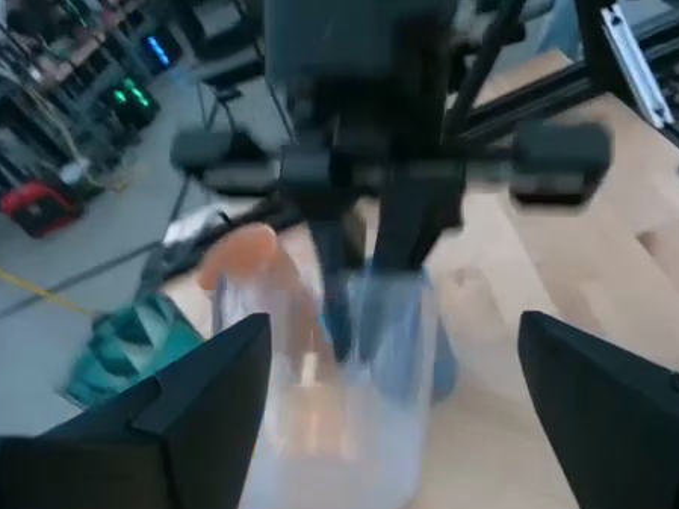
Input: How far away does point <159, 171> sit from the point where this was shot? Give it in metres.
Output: 3.868 m.
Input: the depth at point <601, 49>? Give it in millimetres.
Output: 581 mm.
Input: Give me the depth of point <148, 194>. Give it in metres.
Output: 3.613 m.
